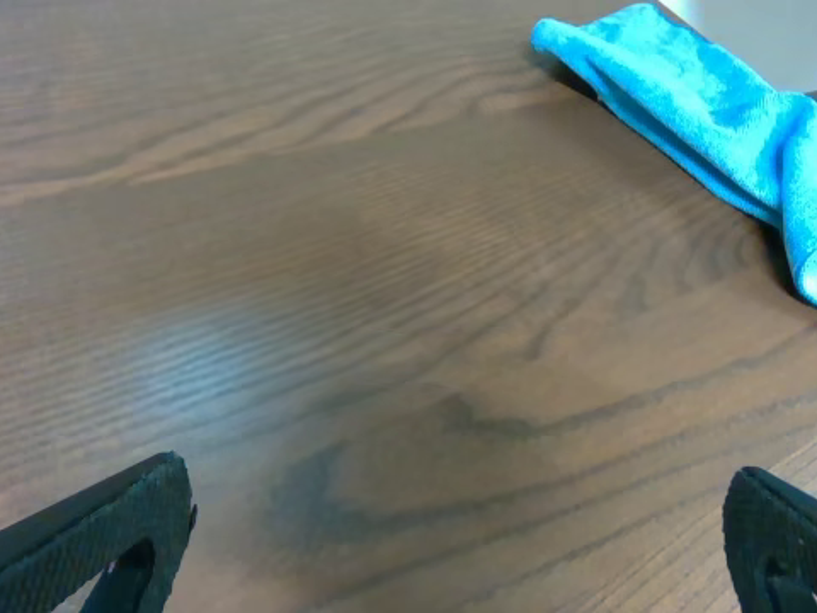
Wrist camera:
[request] The blue cloth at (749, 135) within 0.6 m of the fingers' ends?
[reply] yes
